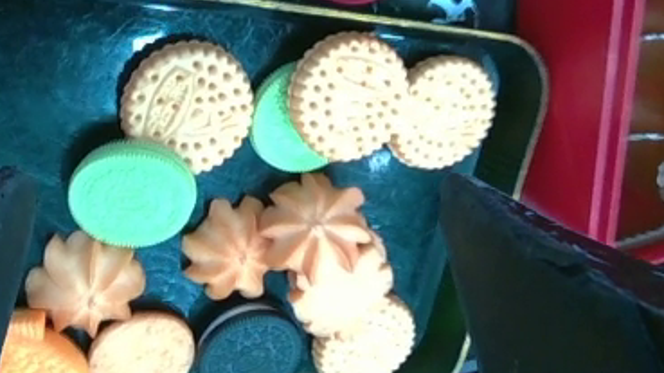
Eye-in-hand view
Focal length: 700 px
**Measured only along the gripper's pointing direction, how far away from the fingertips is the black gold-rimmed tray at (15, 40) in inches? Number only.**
3.1

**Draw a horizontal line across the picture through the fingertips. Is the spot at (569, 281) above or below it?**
Below.

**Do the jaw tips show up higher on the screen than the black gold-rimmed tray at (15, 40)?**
No.

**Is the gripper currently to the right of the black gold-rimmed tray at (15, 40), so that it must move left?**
Yes.

